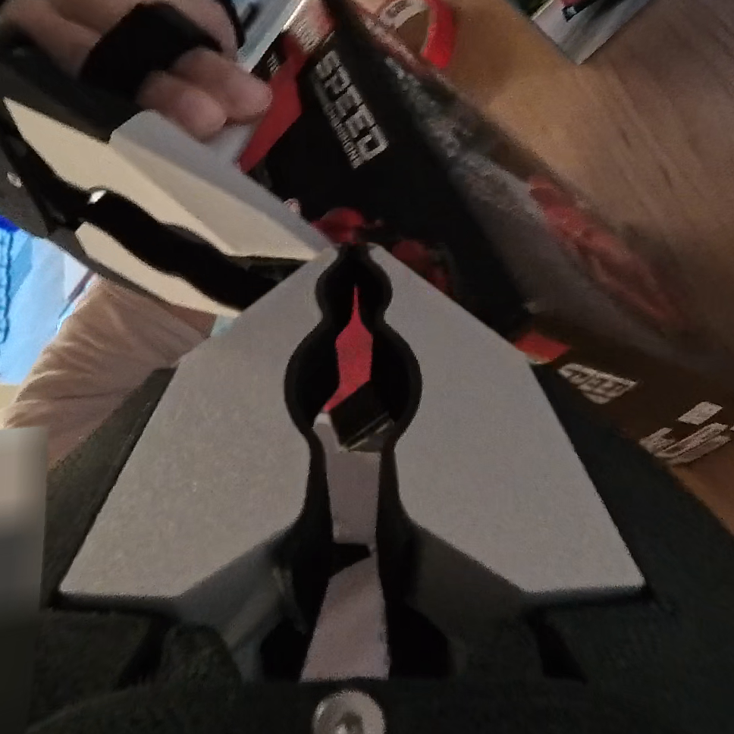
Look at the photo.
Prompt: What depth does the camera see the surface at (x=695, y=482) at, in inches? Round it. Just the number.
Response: 13

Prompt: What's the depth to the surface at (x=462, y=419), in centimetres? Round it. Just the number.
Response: 9

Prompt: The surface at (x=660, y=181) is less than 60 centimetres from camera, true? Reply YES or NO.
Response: YES

